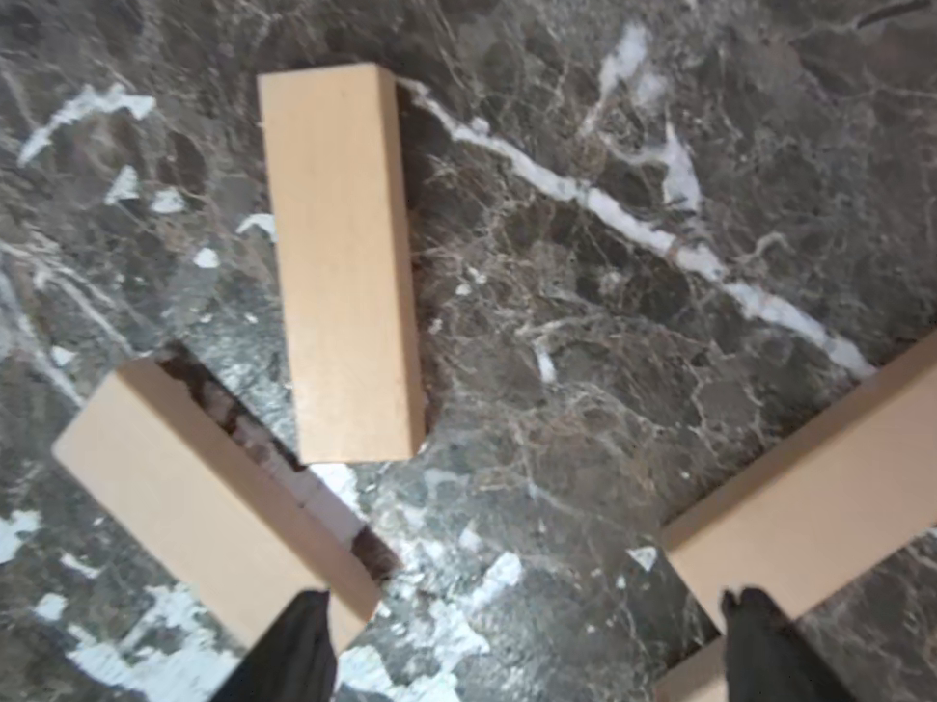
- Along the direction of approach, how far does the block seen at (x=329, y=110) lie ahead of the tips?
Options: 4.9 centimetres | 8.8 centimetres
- 8.8 centimetres
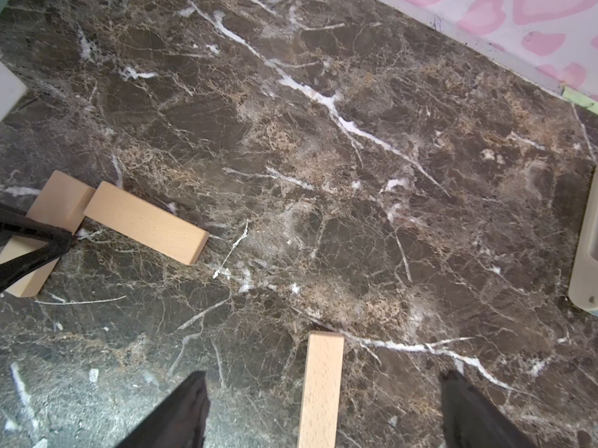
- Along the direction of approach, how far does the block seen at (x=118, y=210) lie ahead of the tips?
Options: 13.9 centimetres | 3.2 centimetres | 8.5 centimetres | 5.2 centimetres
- 13.9 centimetres
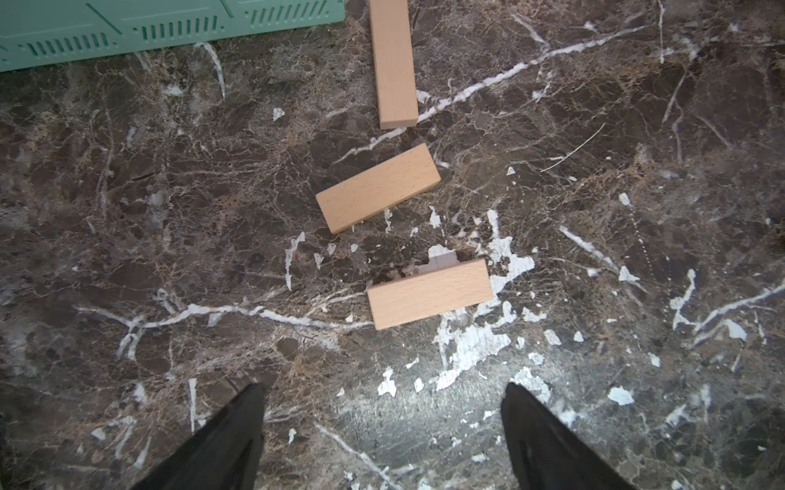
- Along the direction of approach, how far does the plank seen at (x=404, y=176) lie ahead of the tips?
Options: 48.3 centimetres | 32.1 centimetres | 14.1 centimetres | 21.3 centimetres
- 14.1 centimetres
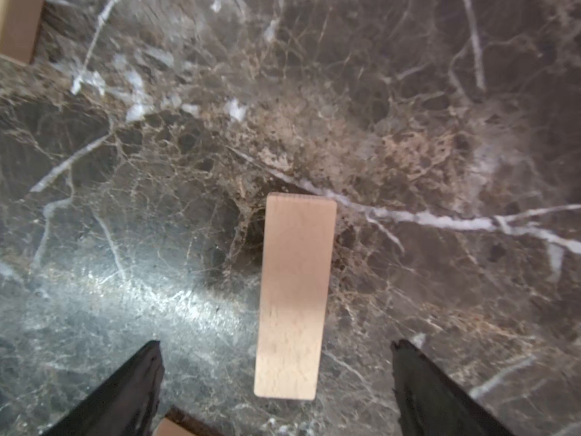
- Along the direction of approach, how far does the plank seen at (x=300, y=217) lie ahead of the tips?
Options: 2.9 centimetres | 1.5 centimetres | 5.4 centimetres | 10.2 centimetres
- 2.9 centimetres
